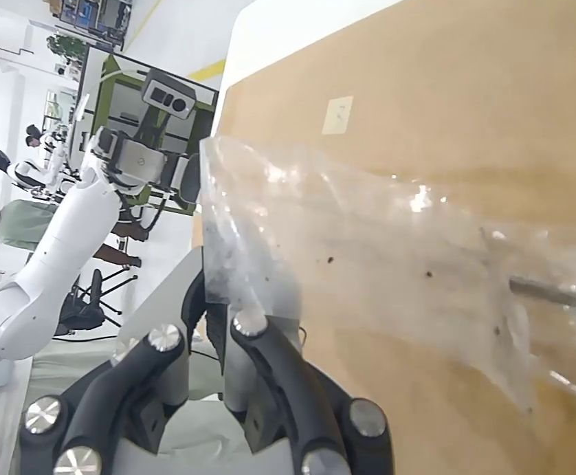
Depth reading at the table at (x=269, y=14)? Report lengths in cm. Digits only.
Answer:
56.3
the depth at pixel (x=178, y=325)? Report lengths in cm. Digits only.
Answer:
8.4
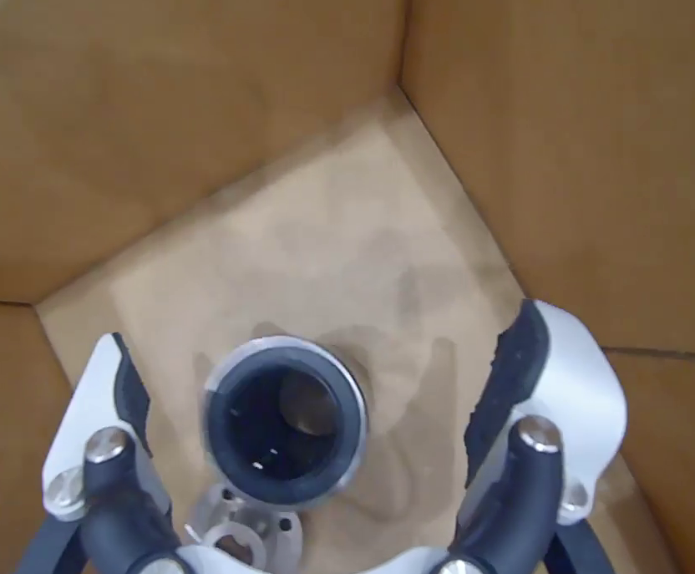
Depth reading at pixel (x=614, y=100)? Report lengths in cm. Digits only.
Answer:
8.8
the depth at pixel (x=303, y=189)? Report lengths in cm. Digits only.
Answer:
18.9
